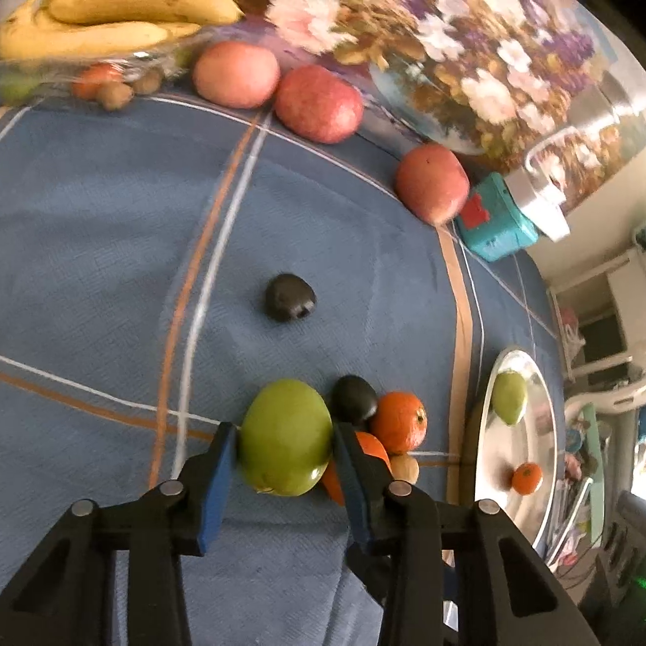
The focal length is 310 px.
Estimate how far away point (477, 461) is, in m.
0.160
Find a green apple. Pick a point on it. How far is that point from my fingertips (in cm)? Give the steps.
Where the fingertips would meet: at (280, 428), depth ≈ 13.1 cm
Green apple: at (284, 447), depth ≈ 10.9 cm
Forward = object depth − fingertip depth = 10.9 − 13.1 = -2.2 cm
Right of the fingertips ≈ 0.2 cm
Down from the fingertips ≈ 0.1 cm
Straight-line distance = √(forward² + right² + down²) = √((-2.2)² + 0.2² + 0.1²) = 2.2 cm
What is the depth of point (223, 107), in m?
0.184
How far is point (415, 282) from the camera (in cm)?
21.0
